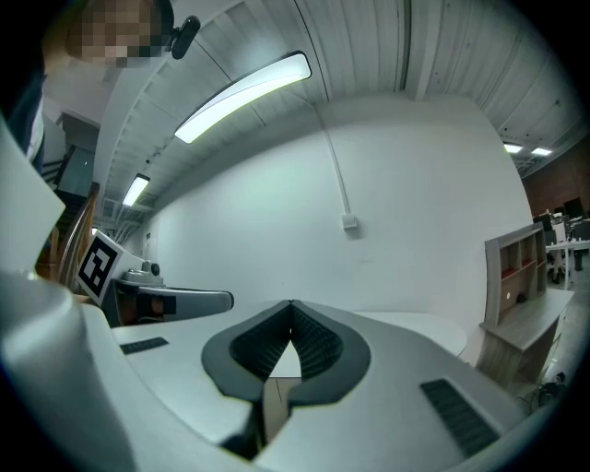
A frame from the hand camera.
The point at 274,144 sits 1.179 meters from the camera.
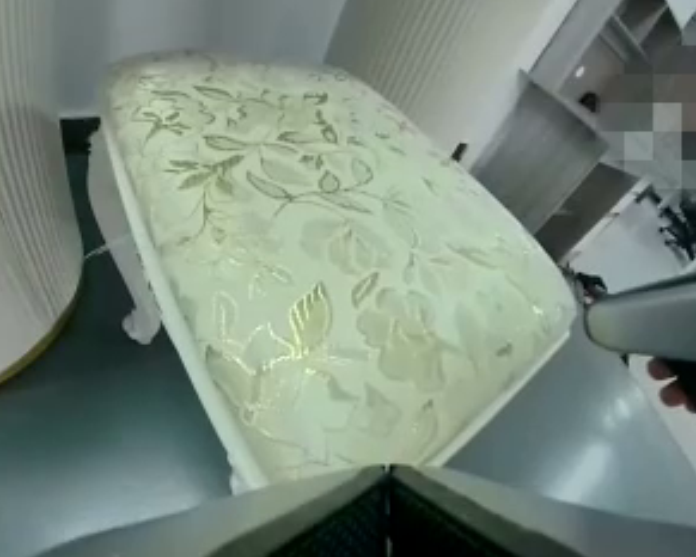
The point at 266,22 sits 0.694 meters from the camera.
